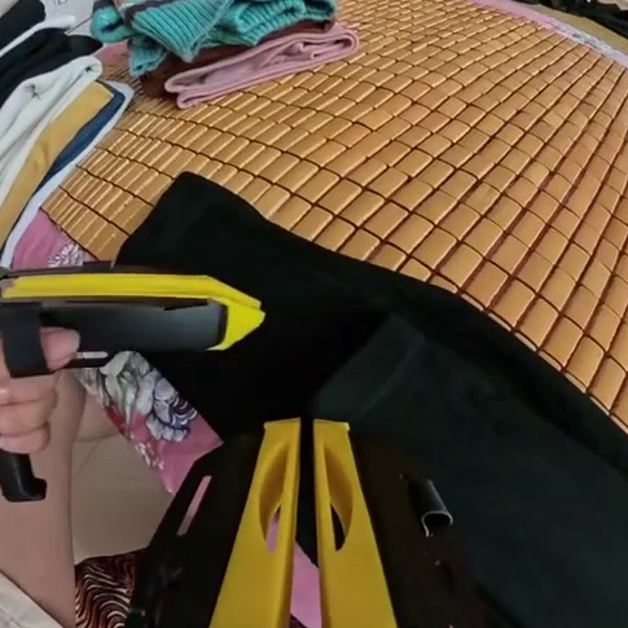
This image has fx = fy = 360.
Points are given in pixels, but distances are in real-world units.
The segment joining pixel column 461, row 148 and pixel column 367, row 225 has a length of seventeen centimetres.
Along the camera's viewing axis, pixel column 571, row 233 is thirty-two centimetres out.
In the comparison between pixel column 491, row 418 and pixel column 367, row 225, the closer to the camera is pixel column 491, row 418.
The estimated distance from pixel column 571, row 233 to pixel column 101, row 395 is fifty-one centimetres.
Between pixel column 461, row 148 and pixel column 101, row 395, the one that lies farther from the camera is pixel column 461, row 148.
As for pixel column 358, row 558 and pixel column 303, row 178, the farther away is pixel column 303, row 178.
